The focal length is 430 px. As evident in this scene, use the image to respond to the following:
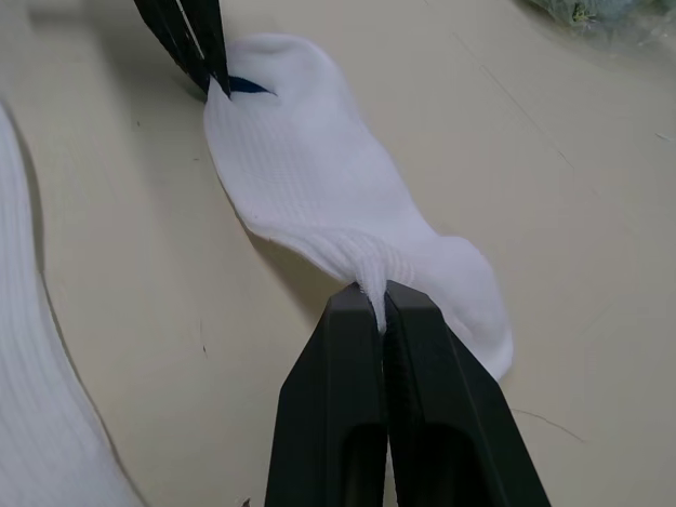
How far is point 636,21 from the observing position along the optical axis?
34.7 cm

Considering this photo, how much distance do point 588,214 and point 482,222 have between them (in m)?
0.071

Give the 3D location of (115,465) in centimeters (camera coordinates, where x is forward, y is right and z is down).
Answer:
(10.4, -5.6, 5.3)

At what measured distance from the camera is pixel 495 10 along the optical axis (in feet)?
1.098

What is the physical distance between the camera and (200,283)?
138 millimetres

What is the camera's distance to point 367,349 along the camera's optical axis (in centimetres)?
7.0

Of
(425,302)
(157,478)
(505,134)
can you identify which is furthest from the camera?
(505,134)

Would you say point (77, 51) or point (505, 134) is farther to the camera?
point (505, 134)

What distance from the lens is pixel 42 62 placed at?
17.3 cm

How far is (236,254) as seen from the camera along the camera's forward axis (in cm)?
14.8

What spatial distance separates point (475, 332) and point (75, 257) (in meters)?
0.132

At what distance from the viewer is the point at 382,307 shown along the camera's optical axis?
86mm

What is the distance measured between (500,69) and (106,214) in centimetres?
25.8

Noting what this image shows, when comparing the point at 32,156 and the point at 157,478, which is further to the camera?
the point at 32,156

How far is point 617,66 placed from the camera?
0.343m

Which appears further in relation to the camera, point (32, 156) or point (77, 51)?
point (77, 51)

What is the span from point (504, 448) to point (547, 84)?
29.7 cm

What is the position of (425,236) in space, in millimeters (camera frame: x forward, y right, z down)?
(163, 34, -7)

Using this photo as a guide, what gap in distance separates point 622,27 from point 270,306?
388 millimetres

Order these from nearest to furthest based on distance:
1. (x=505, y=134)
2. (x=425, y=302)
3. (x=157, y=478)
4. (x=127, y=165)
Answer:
1. (x=425, y=302)
2. (x=157, y=478)
3. (x=127, y=165)
4. (x=505, y=134)

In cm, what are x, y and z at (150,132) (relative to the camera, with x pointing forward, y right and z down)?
(16.8, -7.5, -4.8)

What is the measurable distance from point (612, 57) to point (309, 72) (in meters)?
0.300

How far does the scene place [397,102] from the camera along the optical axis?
22.6 cm
